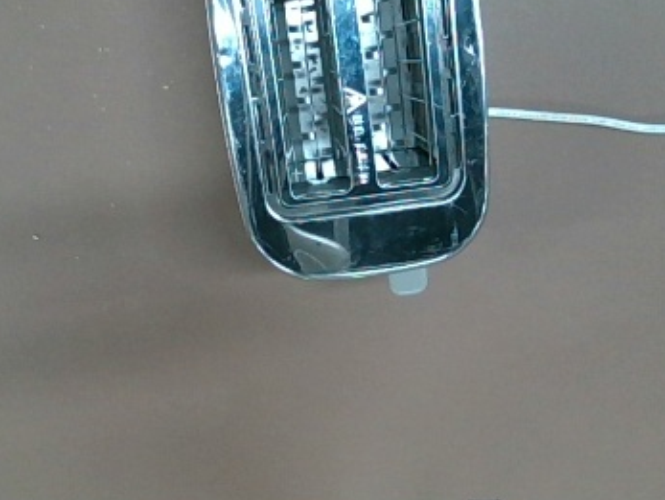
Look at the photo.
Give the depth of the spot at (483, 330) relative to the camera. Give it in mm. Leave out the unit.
658
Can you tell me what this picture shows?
A shiny two-slot toaster is seen from above on a plain brownish surface, with a pale cord running off to the right.
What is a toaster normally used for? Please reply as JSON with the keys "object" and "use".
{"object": "toaster", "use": "browning slices of bread"}
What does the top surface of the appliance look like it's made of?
It looks like shiny, polished metal.
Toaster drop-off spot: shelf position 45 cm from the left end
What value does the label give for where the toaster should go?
45 cm
